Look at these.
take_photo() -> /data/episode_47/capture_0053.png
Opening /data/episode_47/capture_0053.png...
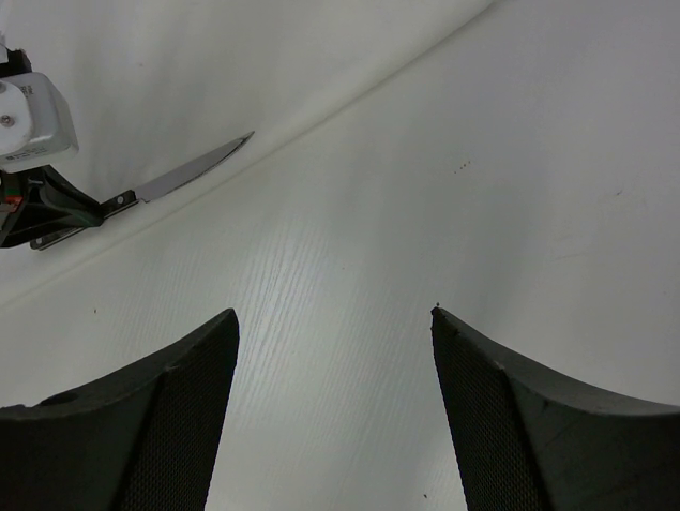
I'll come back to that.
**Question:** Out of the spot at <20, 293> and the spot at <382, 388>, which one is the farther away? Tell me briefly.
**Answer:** The spot at <20, 293> is the more distant one.

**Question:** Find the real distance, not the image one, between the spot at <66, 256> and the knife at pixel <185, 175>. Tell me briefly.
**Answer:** I get 14.4cm.

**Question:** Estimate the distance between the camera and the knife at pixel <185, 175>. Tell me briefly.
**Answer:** Around 36.3cm.

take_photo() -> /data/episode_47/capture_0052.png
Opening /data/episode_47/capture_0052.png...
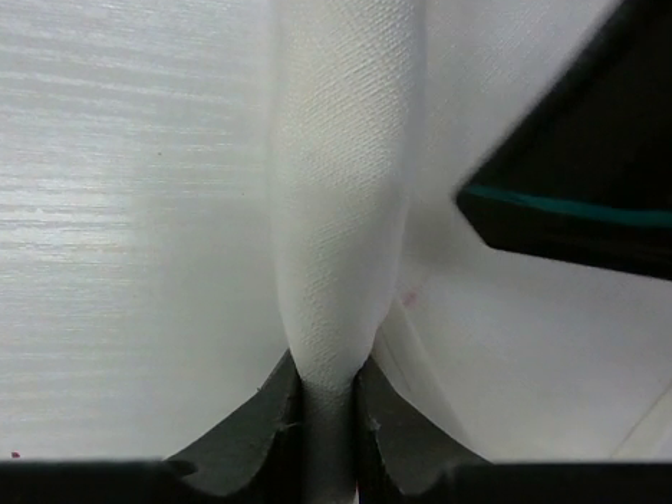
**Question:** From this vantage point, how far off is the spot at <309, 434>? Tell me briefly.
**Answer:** Looks like 12.1cm.

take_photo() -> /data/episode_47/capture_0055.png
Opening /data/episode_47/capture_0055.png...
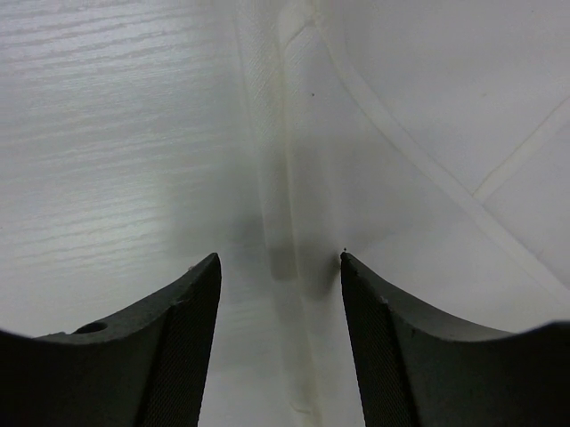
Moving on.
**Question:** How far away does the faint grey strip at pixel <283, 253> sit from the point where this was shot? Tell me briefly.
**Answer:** It's 16.3cm away.

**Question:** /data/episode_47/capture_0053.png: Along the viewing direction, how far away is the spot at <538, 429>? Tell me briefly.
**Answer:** The depth is 7.0cm.

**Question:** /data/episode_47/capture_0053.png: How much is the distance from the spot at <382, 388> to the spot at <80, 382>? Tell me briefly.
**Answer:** It comes to 27.8cm.

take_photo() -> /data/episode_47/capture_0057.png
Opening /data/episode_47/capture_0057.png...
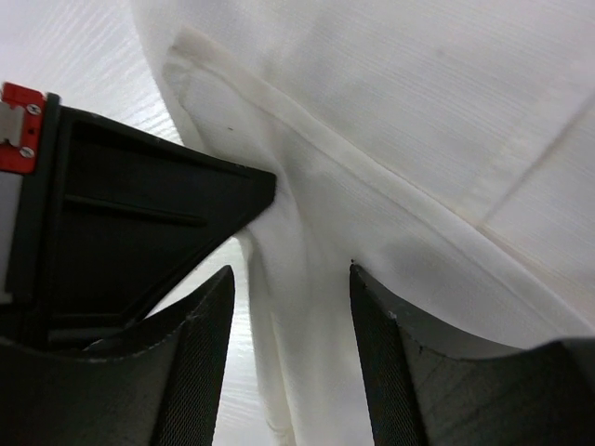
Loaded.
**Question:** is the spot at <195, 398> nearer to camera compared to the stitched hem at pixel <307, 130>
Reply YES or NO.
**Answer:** YES

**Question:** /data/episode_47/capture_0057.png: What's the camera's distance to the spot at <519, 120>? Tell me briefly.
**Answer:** The spot at <519, 120> sits about 10.3cm away.

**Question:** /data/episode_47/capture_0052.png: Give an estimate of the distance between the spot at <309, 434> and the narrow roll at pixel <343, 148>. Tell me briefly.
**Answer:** I'd say 6.2cm.

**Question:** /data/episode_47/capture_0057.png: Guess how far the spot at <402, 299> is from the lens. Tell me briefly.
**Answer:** Looks like 10.9cm.

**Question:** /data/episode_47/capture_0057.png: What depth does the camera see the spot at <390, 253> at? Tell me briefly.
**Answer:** Roughly 14.0cm from the viewpoint.

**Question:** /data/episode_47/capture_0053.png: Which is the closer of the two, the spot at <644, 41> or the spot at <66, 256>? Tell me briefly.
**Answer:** That would be the spot at <644, 41>.

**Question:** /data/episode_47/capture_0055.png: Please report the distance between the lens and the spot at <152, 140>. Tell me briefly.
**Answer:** It's roughly 14.0cm from the lens.

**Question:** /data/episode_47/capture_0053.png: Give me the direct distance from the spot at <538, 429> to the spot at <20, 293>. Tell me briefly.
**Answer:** approx 47.6cm

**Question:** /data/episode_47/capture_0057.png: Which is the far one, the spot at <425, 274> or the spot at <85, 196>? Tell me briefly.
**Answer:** That would be the spot at <425, 274>.

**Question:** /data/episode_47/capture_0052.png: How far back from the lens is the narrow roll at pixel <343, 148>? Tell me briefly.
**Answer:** About 12.1cm.

